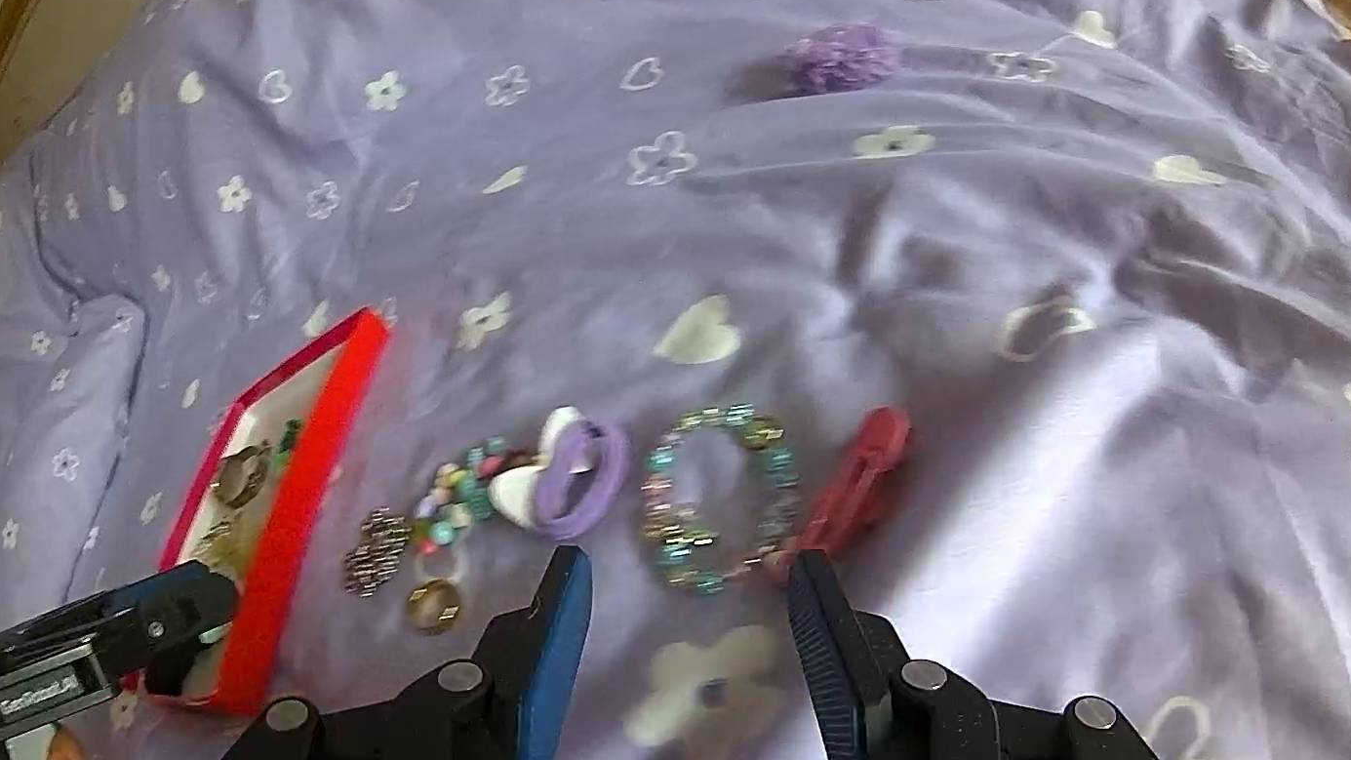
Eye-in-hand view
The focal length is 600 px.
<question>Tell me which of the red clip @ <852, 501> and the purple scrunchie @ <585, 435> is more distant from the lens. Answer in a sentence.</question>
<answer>Of the red clip @ <852, 501> and the purple scrunchie @ <585, 435>, the one with the larger depth is the purple scrunchie.</answer>
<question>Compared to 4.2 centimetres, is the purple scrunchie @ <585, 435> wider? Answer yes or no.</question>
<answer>No.</answer>
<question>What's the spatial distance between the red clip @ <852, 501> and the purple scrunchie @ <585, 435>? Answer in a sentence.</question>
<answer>Between the red clip @ <852, 501> and the purple scrunchie @ <585, 435>, the distance is 10.5 centimetres.</answer>
